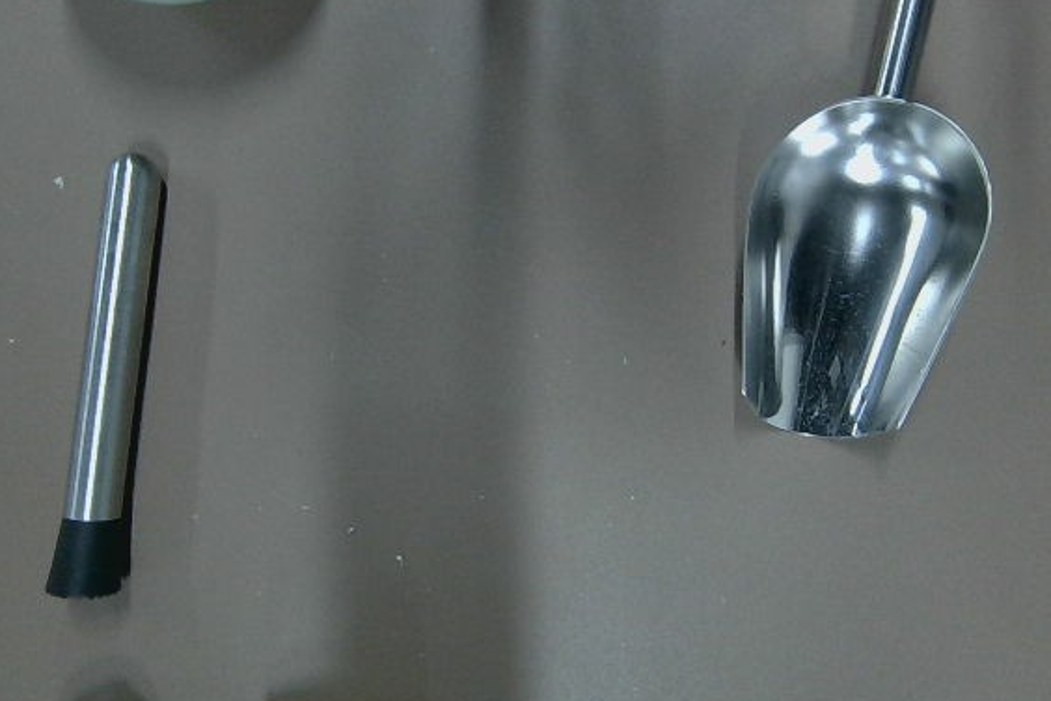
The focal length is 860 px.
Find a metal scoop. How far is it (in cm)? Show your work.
Position in the image: (871, 200)
Edge pixels: (801, 124), (988, 199)
Apparent size = sqrt((988 - 801)**2 + (199 - 124)**2) = 201 px
Actual size ~ 8.0 cm
Distance = focal length * actual size / apparent size = 860 * 8.0 / 201 = 34.2 cm
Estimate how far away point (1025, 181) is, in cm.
38.7
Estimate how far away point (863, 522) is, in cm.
38.7
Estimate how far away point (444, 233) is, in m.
0.41
